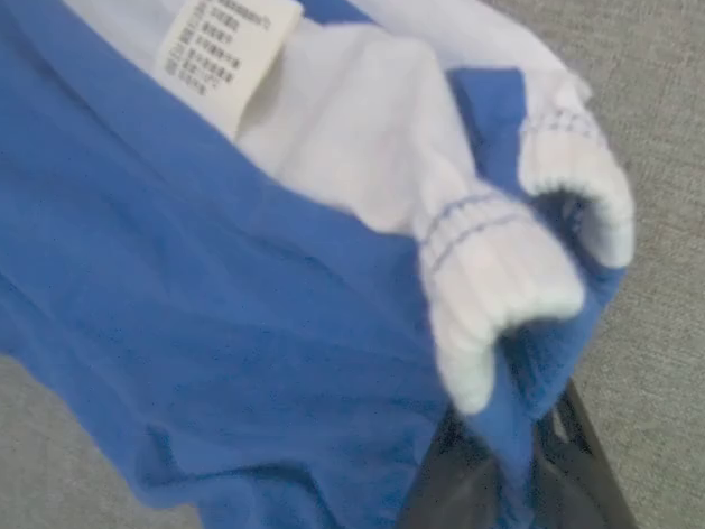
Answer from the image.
**Estimate the distance between the camera and the label seen at (226, 43). Use inches. Digits only.**
4.6

**Point (1, 328) farther than point (662, 85) by in inches? Digits only.**
1.6

**What distance separates point (637, 364) from the camera in inches? Digits only.**
4.3

**i need the depth for point (238, 328)
Use inches. Digits only.**
4.7

**Depth to point (38, 226), please. Use inches. Digits only.**
5.5

**Which is farther from the spot the photo was taken from, point (111, 482) or point (70, 291)?**
point (111, 482)

